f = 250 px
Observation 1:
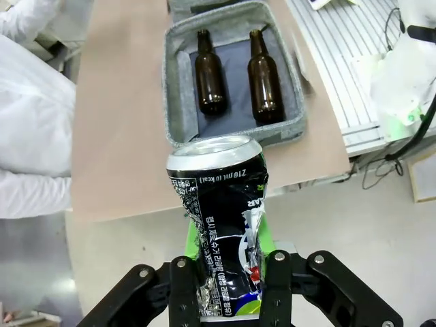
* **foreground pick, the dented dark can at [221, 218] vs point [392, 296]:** the dented dark can at [221, 218]
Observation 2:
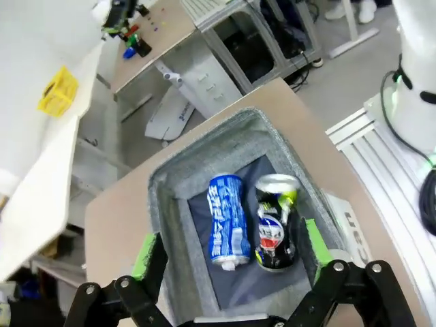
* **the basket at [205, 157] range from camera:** 423 mm
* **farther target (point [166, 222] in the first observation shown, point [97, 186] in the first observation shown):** point [166, 222] in the first observation shown
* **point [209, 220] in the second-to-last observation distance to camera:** 120 mm
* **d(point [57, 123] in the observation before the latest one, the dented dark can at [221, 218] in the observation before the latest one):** 630 mm
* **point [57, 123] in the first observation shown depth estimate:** 555 mm
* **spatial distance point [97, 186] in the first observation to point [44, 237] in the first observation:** 1764 mm
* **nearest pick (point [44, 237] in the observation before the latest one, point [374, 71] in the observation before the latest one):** point [374, 71] in the observation before the latest one
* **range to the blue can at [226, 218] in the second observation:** 341 mm
